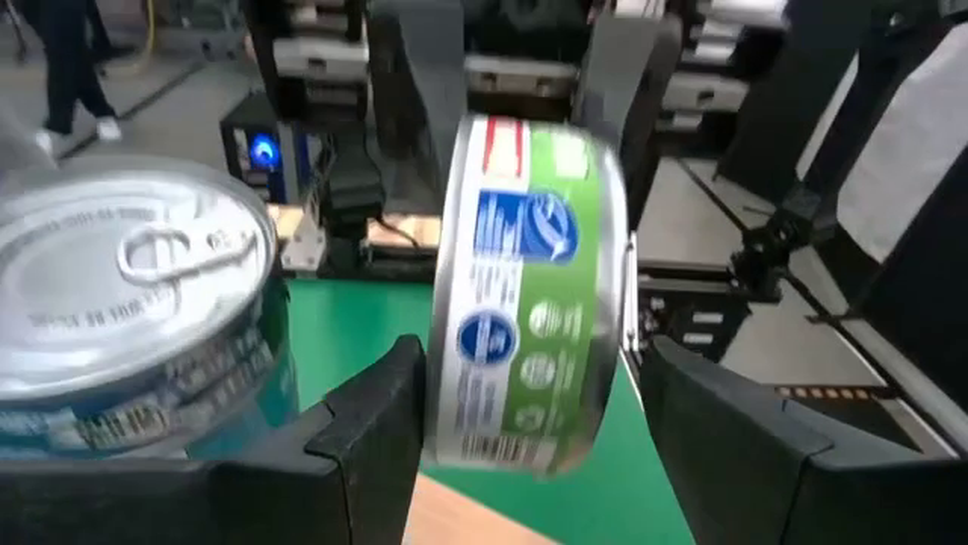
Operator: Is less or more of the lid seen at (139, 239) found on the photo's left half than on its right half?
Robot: More.
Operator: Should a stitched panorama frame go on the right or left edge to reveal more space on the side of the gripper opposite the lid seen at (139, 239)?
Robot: Right.
